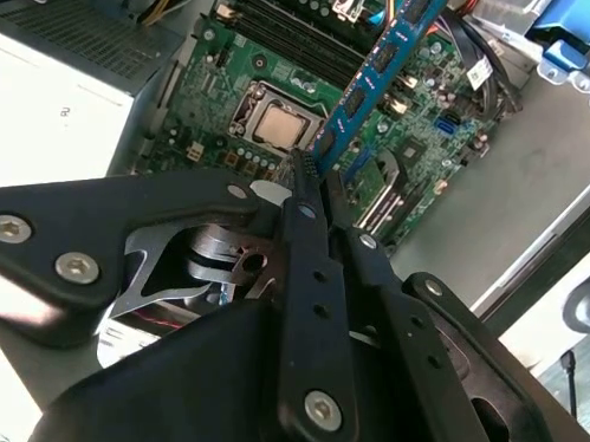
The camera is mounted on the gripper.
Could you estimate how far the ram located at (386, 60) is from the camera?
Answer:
around 15.8 centimeters
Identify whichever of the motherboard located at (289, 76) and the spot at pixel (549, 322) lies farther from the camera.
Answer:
the spot at pixel (549, 322)
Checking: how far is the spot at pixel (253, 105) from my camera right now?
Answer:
around 37.4 centimeters
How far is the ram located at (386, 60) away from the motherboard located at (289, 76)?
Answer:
around 21.9 centimeters
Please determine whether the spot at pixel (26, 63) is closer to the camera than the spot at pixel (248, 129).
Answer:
yes
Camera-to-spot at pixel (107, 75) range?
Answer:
around 23.4 centimeters
